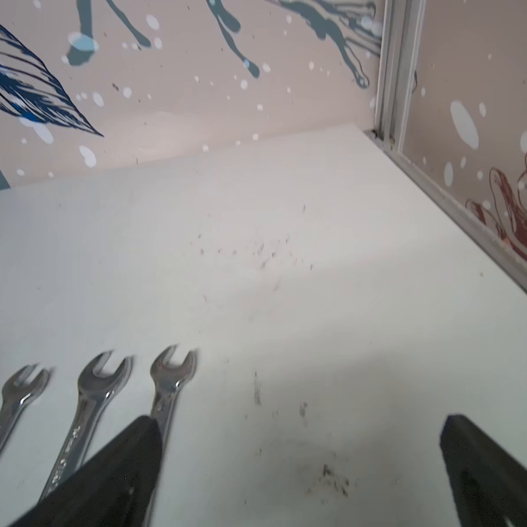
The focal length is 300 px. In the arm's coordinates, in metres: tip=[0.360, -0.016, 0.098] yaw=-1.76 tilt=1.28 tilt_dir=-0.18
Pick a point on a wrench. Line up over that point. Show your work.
Wrench: at (20, 392)
Going straight down, the gripper lands at: (304, 496)
Error right in the image ~ -0.192 m
Error up in the image ~ 0.053 m
Image right, in the arm's axes = (cos(yaw), sin(yaw)) = (cos(-1.76), sin(-1.76)) = (-0.188, -0.982)
Image up, in the arm's axes = (-sin(yaw), cos(yaw)) = (0.982, -0.188)
Move = error right * image right + error up * image up = -0.192 * (-0.188, -0.982) + 0.053 * (0.982, -0.188) = (0.088, 0.179) m
Goal = tip + move = (0.360, -0.016) + (0.088, 0.179) = (0.448, 0.163) m
Length of the move = sqrt(0.088**2 + 0.179**2) = 0.199 m
Lined up before moving (within 0.02 m)? 0.199 >= 0.02, so no
